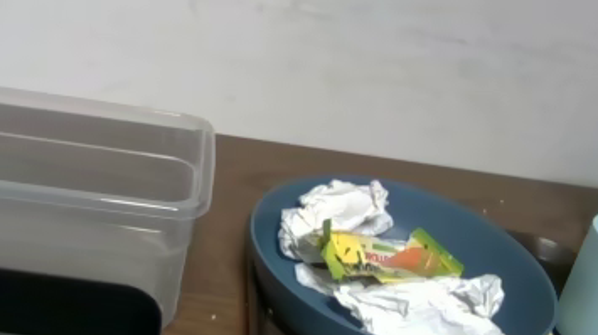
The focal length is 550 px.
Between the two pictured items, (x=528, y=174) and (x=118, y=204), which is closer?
(x=118, y=204)

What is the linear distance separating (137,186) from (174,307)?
0.373 ft

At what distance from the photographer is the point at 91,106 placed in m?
0.384

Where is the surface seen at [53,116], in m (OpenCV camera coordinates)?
(-0.178, -0.037, 0.378)

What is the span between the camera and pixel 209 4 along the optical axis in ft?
1.848

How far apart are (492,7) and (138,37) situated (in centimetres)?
36.1

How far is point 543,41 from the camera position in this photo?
2.051 feet

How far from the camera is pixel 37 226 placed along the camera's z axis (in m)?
0.270

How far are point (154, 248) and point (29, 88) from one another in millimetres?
380

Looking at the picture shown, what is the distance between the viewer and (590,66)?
25.35 inches

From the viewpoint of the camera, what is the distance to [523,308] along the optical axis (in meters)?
0.379

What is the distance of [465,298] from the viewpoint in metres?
0.384

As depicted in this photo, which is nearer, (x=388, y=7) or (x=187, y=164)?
(x=187, y=164)

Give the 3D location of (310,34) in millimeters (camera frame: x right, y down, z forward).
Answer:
(9, -136, 589)

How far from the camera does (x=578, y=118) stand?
0.669m

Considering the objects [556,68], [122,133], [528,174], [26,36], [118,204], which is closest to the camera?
[118,204]

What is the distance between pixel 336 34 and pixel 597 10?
0.859 feet

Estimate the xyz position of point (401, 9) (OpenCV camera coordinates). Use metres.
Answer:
(0.099, -0.158, 0.591)

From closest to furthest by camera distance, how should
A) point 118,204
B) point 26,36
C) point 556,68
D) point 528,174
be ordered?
point 118,204 → point 26,36 → point 556,68 → point 528,174

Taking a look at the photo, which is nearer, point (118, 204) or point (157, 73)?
point (118, 204)

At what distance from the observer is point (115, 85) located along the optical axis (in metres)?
0.584

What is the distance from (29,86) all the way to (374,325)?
1.476ft

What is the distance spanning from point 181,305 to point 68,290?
0.284 feet
